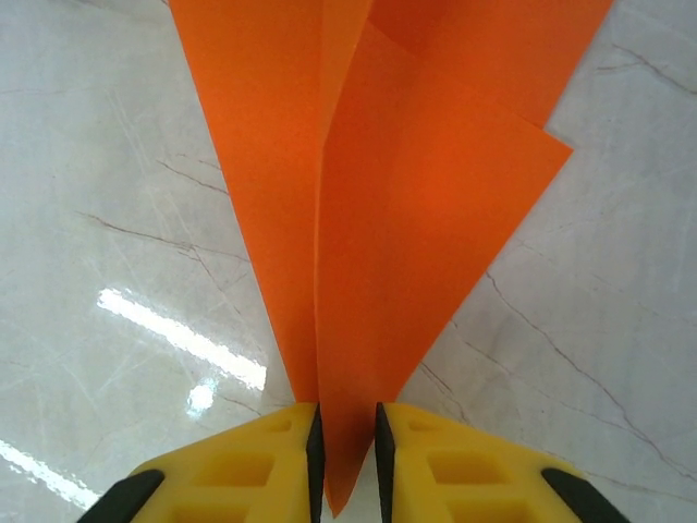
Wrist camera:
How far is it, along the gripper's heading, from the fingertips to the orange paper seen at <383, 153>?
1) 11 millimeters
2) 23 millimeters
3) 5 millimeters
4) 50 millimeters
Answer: 2
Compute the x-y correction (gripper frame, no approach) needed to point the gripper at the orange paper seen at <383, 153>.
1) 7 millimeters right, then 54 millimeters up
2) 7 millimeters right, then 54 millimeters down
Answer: 1
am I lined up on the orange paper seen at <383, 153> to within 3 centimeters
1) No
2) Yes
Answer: 1
